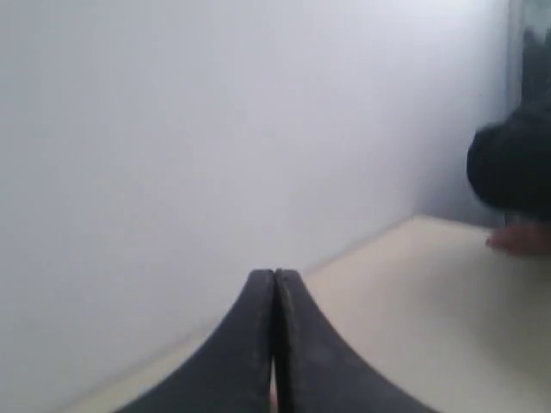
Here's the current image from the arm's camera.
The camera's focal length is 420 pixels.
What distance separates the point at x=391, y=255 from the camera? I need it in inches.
about 36.4 in
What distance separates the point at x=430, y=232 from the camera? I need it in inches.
about 40.1 in
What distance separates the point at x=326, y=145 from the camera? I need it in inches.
about 32.9 in
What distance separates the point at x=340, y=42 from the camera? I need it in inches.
about 31.7 in
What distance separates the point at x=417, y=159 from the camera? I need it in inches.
about 40.5 in
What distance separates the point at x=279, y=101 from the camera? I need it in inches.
about 29.2 in
